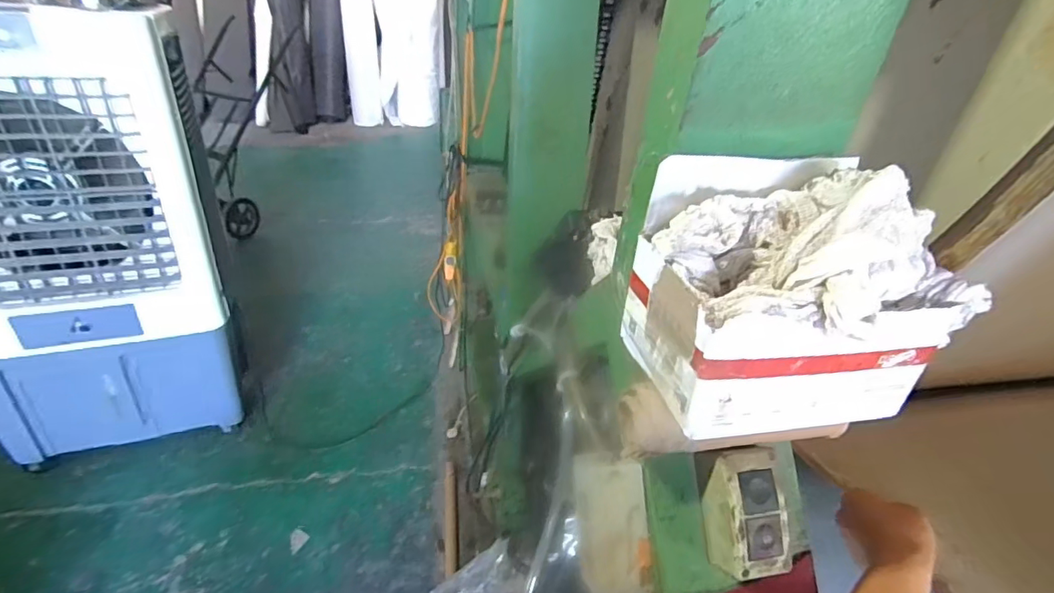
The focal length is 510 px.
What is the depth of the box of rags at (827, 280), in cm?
30.1
